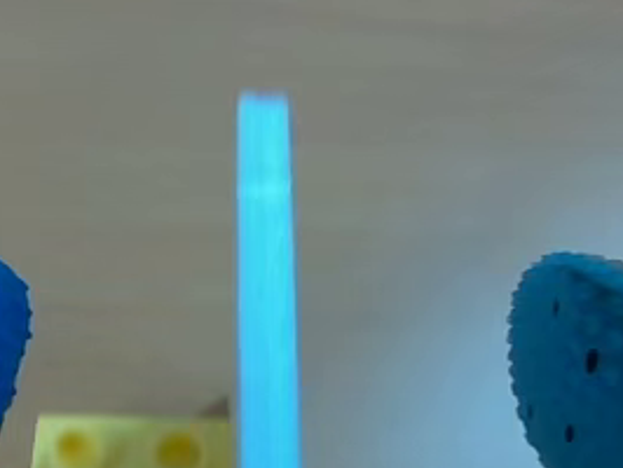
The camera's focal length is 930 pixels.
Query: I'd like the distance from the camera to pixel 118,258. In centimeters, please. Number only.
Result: 19.0
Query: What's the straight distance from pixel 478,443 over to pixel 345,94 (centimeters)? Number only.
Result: 8.8
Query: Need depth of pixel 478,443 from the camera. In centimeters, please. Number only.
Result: 18.0
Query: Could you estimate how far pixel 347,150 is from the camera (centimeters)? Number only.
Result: 21.3
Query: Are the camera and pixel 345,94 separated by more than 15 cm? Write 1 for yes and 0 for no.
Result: 1
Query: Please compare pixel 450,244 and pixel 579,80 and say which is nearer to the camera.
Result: pixel 450,244
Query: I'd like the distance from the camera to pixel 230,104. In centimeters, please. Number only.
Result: 21.9
